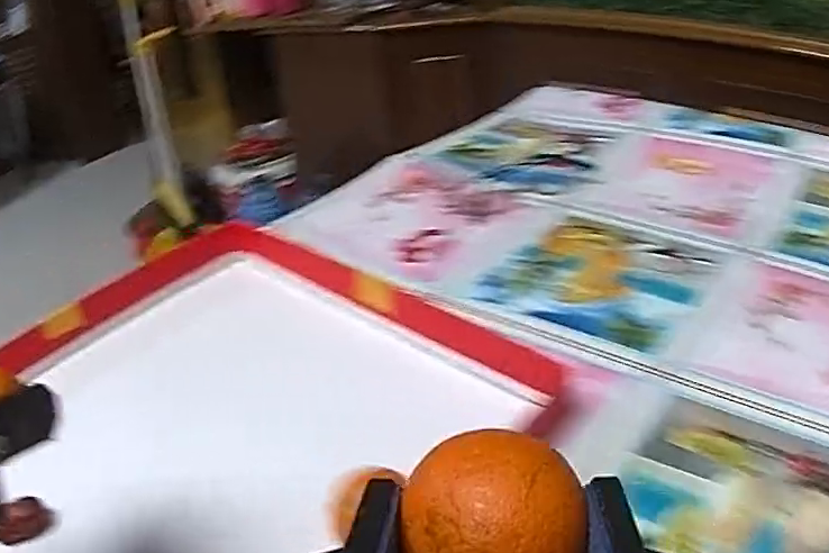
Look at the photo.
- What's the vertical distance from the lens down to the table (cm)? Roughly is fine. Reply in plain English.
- It's 21 centimetres up.
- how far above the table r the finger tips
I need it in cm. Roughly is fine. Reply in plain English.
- The tips are 11 centimetres up.
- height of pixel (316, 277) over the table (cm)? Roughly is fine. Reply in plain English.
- Its height is 2 centimetres.
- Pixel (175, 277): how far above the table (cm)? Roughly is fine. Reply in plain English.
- It's 2 centimetres up.
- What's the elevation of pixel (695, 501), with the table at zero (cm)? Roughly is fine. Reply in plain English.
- Its height is 0 centimetres.
